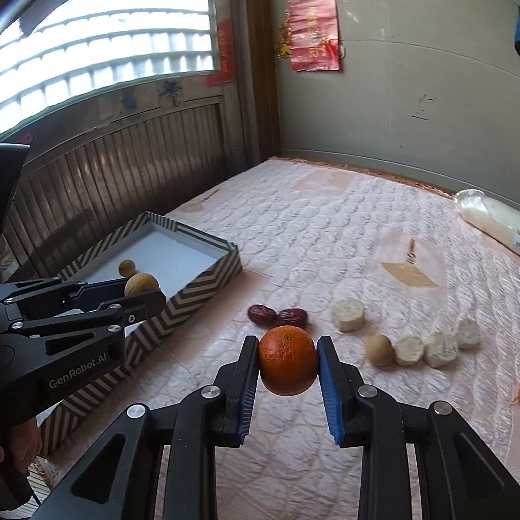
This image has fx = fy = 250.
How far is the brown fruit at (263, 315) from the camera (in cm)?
23.3
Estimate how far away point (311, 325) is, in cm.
23.1
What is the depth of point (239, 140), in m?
0.684
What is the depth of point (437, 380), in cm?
17.2
